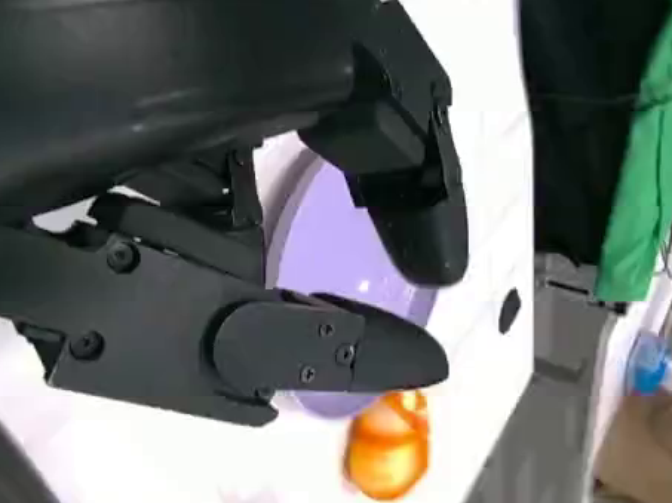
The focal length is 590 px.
Please compute the straight-line distance between the surface at (x=610, y=235) and the surface at (x=66, y=459).
Options: 155.6 cm | 18.7 cm | 76.8 cm | 37.9 cm

76.8 cm

Identify the one closer to the camera: the surface at (x=610, y=235) or the surface at (x=66, y=459).
Options: the surface at (x=610, y=235) | the surface at (x=66, y=459)

the surface at (x=66, y=459)

Camera-to-surface at (x=623, y=171) range?
Options: 21.0 cm | 76.4 cm | 40.1 cm

76.4 cm

Give me the range from the camera to the surface at (x=643, y=318).
Options: 120.4 cm | 246.8 cm

120.4 cm

How far is the surface at (x=168, y=414) from where the picture was taken?
Options: 61.4 cm | 29.5 cm

29.5 cm

